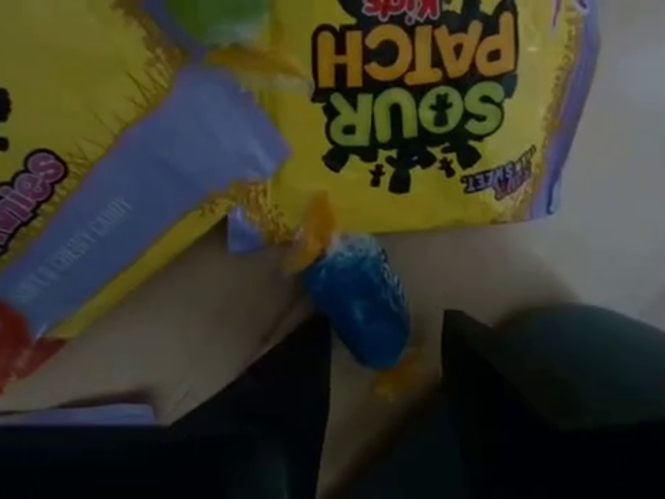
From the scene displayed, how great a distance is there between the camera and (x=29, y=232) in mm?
68

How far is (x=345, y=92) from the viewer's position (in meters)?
0.077

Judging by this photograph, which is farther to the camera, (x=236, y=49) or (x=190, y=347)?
(x=190, y=347)

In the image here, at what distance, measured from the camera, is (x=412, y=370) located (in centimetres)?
11.6

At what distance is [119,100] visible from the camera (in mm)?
66

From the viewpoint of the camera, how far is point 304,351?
82mm

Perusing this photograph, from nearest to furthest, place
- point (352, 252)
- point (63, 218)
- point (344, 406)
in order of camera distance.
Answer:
point (63, 218), point (352, 252), point (344, 406)

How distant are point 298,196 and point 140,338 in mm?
42

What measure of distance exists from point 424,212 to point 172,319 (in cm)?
5.4

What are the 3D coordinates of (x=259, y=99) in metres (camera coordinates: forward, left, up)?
(0.075, 0.012, 0.025)

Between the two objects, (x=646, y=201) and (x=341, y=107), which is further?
(x=646, y=201)

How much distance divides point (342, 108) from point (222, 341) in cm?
5.3

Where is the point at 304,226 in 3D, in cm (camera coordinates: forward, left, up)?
(8.7, 0.5, 0.4)

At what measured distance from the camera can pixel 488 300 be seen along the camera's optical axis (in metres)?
0.116

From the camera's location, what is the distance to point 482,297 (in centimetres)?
11.6

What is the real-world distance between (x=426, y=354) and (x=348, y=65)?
0.073 meters

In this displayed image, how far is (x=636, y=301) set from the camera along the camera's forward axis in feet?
0.453

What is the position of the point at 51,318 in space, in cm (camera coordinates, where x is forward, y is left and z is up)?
(7.6, 4.8, -1.2)

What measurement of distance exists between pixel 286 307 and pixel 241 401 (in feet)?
0.114

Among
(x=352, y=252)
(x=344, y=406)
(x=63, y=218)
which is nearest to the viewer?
(x=63, y=218)

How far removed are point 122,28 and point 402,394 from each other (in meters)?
0.101

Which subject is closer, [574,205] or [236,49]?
[236,49]

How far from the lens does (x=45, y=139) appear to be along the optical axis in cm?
6.4
